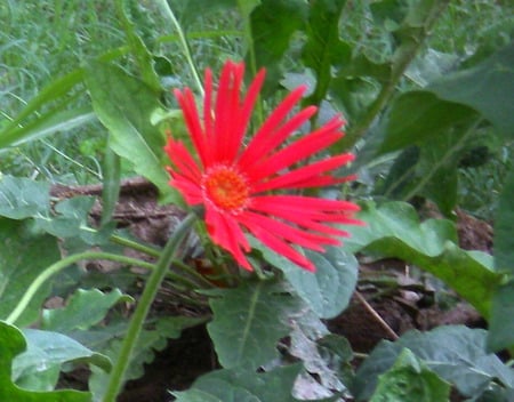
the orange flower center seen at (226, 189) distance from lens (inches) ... 24.8
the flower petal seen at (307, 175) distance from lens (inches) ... 25.2
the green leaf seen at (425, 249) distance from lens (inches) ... 29.7
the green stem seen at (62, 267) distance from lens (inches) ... 30.0
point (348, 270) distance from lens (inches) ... 29.1
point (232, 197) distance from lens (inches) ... 25.1
